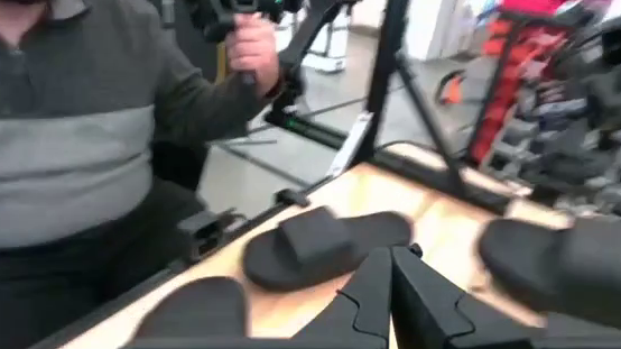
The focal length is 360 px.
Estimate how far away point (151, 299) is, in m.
0.394
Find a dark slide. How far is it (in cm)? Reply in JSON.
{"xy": [314, 248], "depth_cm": 43.3}
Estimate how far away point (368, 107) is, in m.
0.714
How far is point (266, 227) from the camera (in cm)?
53.5
